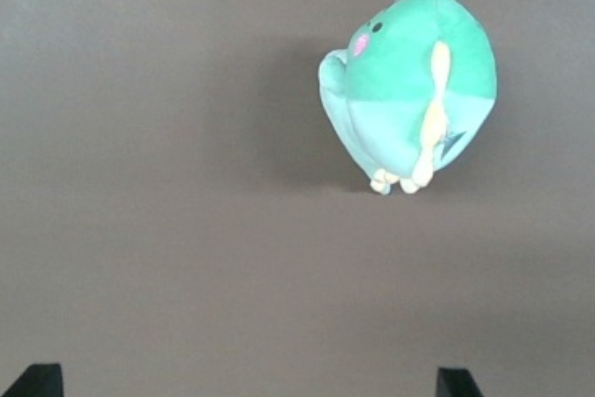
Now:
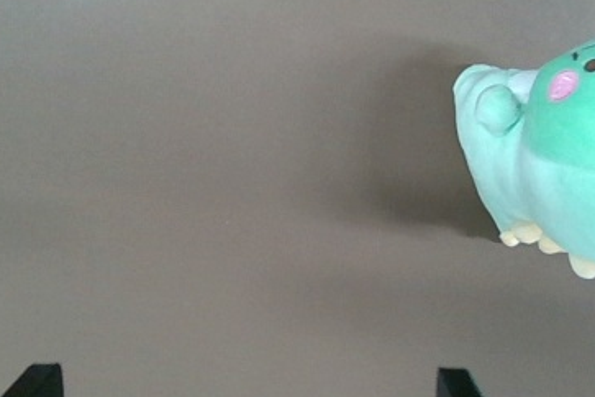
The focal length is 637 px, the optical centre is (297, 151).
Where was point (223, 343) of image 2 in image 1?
[161, 304]
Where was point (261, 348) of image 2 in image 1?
[192, 305]
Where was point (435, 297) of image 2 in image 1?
[330, 245]
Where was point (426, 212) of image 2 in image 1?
[313, 174]
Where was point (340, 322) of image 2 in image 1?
[255, 275]
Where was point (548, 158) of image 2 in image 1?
[356, 99]
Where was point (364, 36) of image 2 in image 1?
[243, 38]
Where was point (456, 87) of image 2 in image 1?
[319, 70]
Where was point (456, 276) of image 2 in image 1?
[345, 225]
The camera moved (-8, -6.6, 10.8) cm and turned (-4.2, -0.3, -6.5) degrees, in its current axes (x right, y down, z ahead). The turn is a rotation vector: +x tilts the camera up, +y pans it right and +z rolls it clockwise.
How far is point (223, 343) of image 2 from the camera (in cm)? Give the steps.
In image 1: (161, 304)
Lens distortion: small
With the camera's turn undone = (161, 304) rotated by (4.2, 0.3, 6.5) degrees = (153, 239)
Parallax in y = 239 - 343 = -104 px
Pixels from centre = 239 - 151 = 88 px
Depth = (focal length · move down - pixels from centre · move ahead) / parallax = (637 · (-6.6) - 88 · 10.8) / (-104) = (-4204.2 - 950.4) / (-104) = -5154.6 / (-104) = 49.6 cm
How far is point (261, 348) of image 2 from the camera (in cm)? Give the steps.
In image 1: (192, 305)
Lens distortion: small
With the camera's turn undone = (192, 305) rotated by (4.2, 0.3, 6.5) degrees = (183, 244)
Parallax in y = 244 - 348 = -104 px
Pixels from centre = 244 - 151 = 93 px
Depth = (focal length · move down - pixels from centre · move ahead) / parallax = (637 · (-6.6) - 93 · 10.8) / (-104) = (-4204.2 - 1004.4) / (-104) = -5208.6 / (-104) = 50.1 cm
